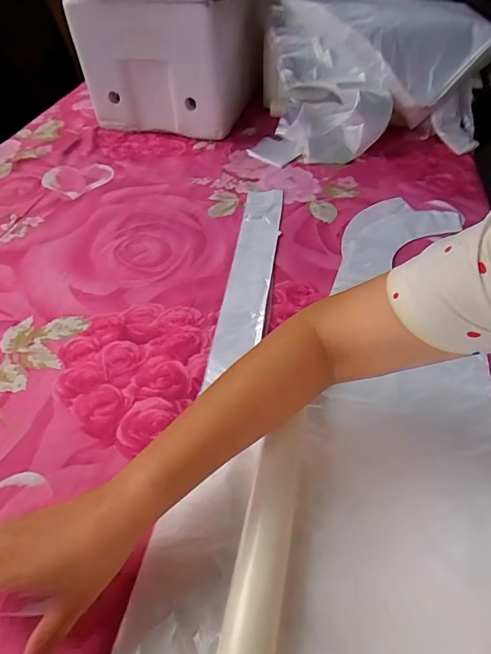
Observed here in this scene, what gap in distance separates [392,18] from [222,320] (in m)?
0.686

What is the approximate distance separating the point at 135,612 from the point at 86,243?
494mm

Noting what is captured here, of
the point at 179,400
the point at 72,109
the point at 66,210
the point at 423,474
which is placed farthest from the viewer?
the point at 72,109

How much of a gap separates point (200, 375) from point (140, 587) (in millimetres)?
209

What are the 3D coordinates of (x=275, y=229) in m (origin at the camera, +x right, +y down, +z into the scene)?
(0.047, -0.151, 0.646)

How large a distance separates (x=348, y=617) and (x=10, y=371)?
16.36 inches

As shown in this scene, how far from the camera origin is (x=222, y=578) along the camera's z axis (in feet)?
1.100

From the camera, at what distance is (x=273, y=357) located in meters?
0.326

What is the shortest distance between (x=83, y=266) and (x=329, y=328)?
41.6cm

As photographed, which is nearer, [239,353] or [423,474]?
[423,474]

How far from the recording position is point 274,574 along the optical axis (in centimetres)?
31.6

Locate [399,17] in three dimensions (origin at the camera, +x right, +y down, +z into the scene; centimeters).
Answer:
(28.4, -57.1, 76.7)

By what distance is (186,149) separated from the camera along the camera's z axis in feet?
2.739

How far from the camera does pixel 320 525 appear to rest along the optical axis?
36.0 cm

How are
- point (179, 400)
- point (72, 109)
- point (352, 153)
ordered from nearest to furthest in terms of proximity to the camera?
1. point (179, 400)
2. point (352, 153)
3. point (72, 109)

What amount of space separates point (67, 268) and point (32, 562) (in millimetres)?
417

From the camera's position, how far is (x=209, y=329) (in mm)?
516

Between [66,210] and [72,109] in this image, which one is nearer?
[66,210]

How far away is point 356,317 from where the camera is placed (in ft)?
1.050

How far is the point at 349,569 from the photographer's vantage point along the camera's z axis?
1.098 feet

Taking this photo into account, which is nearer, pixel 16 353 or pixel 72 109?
pixel 16 353

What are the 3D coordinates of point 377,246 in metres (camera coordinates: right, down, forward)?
(0.196, -0.120, 0.618)

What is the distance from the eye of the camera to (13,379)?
1.540ft
